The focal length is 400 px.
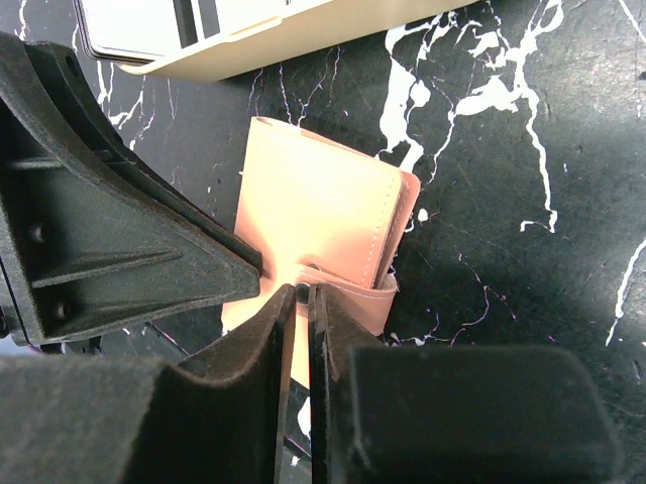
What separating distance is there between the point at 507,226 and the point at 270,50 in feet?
0.35

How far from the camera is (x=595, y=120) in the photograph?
0.11 meters

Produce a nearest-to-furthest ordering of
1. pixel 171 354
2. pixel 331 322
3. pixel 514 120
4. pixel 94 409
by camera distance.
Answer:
pixel 94 409
pixel 331 322
pixel 514 120
pixel 171 354

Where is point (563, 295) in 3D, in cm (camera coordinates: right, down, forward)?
(7.8, 1.6, 12.7)

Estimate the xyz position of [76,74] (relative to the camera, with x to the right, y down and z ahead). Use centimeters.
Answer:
(-9.7, -6.8, 15.4)

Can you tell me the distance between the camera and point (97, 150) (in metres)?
0.15

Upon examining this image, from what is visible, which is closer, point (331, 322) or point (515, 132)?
point (331, 322)

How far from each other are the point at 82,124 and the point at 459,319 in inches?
6.34

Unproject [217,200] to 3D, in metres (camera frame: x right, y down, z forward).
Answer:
(-0.057, -0.024, 0.212)

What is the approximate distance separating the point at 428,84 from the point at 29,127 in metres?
0.13

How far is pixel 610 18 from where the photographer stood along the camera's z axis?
10.8 cm

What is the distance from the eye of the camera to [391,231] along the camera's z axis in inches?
5.79

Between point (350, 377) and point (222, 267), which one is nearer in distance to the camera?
point (350, 377)

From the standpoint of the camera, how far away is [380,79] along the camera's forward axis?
0.15m

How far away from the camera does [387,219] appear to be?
137mm

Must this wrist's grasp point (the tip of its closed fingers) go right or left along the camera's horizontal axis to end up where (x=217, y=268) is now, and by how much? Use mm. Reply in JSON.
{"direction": "left", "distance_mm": 34}

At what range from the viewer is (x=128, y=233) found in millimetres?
144

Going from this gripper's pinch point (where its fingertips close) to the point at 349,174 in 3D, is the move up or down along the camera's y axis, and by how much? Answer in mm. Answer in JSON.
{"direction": "up", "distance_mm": 42}

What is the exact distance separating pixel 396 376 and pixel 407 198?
0.12 meters

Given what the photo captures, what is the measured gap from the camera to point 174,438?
37mm

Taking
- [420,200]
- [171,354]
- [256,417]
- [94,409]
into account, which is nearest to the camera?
[94,409]

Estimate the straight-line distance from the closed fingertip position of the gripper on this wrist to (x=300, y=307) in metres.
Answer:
0.01

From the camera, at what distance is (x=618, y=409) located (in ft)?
0.41

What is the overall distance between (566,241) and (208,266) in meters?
0.13

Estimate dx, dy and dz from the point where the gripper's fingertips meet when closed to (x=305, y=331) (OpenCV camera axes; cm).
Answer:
(0.0, 2.0, 2.1)

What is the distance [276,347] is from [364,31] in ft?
0.35

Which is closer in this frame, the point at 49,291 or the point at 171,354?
the point at 49,291
